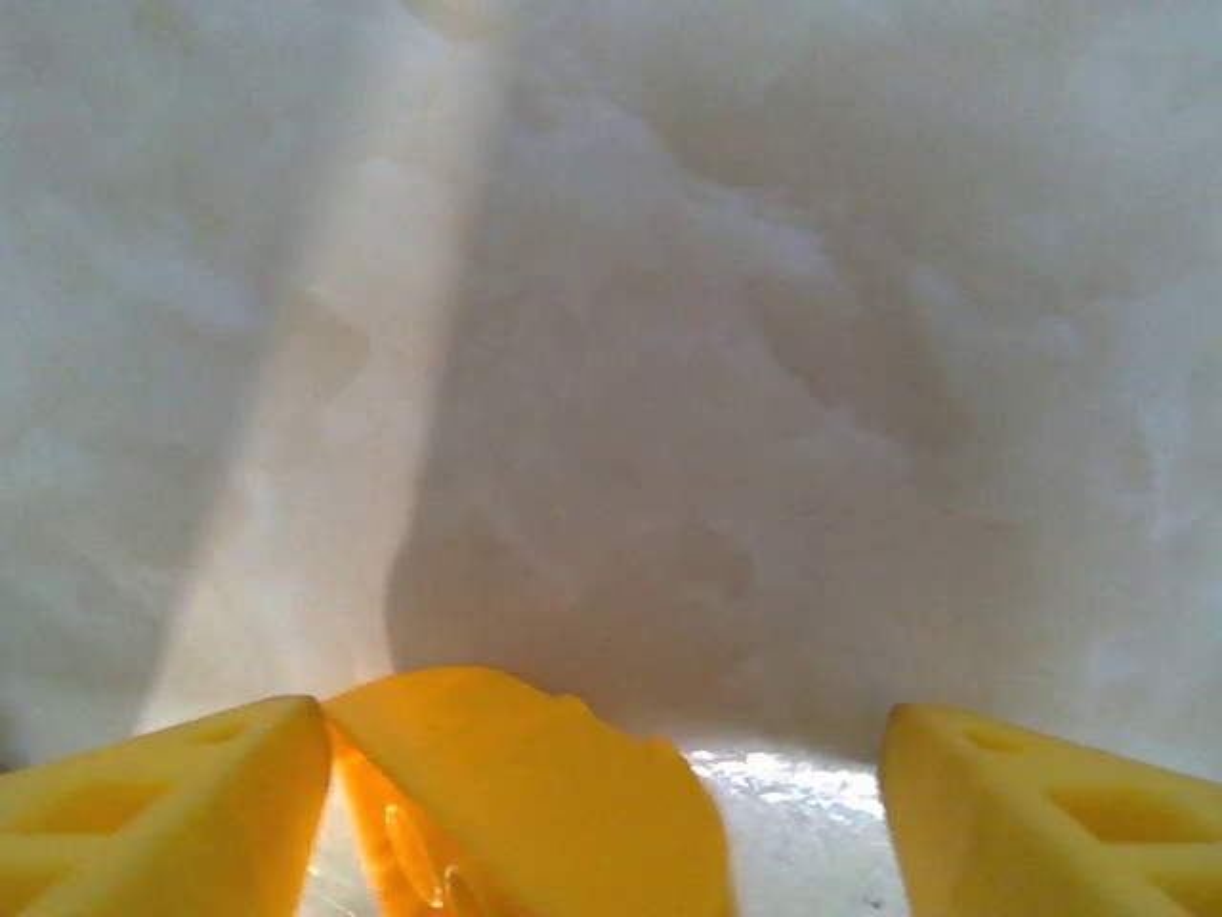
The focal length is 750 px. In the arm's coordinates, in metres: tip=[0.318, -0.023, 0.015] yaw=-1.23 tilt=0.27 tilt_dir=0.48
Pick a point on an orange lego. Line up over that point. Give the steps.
Orange lego: at (514, 784)
Where the gripper would land: (604, 739)
Gap right in the picture ≈ -0.009 m
Gap up in the picture ≈ 0.001 m
Picture right, in the arm's axes = (cos(yaw), sin(yaw)) = (cos(-1.23), sin(-1.23)) = (0.334, -0.942)
Picture up, in the arm's axes = (-sin(yaw), cos(yaw)) = (0.942, 0.334)
Move = gap right * picture right + gap up * picture up = -0.009 * (0.334, -0.942) + 0.001 * (0.942, 0.334) = (-0.002, 0.009) m
Goal = tip + move = (0.318, -0.023) + (-0.002, 0.009) = (0.316, -0.014) m
Distance to move = sqrt((-0.002)^2 + 0.009^2) = 0.009 m
Lined up to begin with (within 0.02 m)? 0.009 < 0.02, so yes
